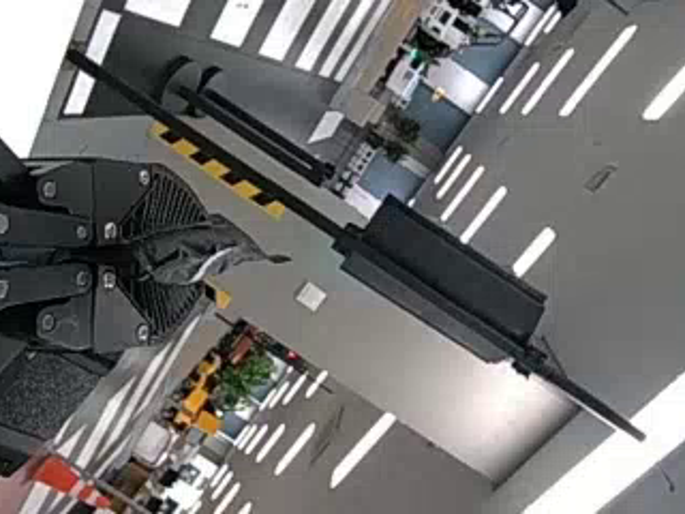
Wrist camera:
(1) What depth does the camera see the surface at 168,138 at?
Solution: about 2.27 metres
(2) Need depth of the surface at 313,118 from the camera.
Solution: about 5.78 metres
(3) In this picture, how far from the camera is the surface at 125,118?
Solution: about 2.06 metres
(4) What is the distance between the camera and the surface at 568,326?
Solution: about 3.03 metres
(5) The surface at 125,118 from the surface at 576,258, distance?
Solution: about 3.12 metres
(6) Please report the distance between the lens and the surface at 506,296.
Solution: about 1.66 metres
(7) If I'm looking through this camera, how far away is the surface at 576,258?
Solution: about 3.45 metres
